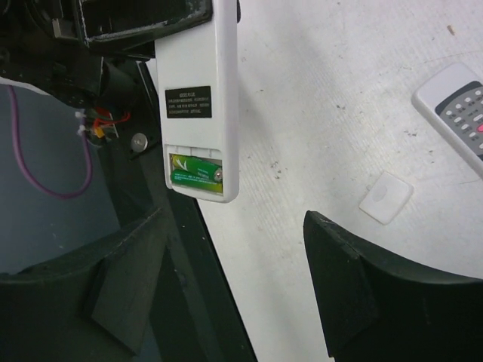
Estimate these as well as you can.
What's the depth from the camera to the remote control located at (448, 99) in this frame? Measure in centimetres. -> 28.6 cm
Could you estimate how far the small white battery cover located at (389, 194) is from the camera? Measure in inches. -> 12.2 in
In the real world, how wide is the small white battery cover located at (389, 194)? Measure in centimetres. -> 3.6 cm
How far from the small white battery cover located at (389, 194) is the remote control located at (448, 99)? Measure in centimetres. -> 10.6 cm
